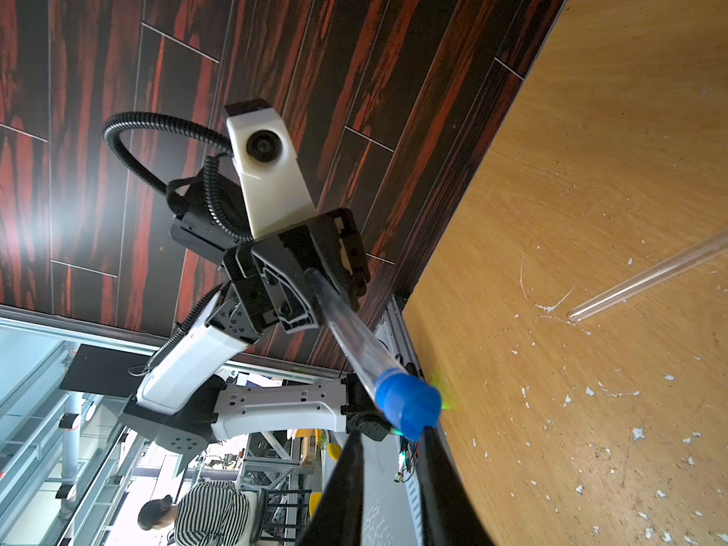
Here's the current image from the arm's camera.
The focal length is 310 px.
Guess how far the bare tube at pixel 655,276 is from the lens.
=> approximately 26.8 cm
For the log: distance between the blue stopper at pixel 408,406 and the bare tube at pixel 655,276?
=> approximately 31.2 cm
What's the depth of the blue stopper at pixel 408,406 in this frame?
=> approximately 10.0 cm
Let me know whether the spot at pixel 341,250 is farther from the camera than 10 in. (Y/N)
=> N
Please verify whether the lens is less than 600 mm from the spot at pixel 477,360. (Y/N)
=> Y
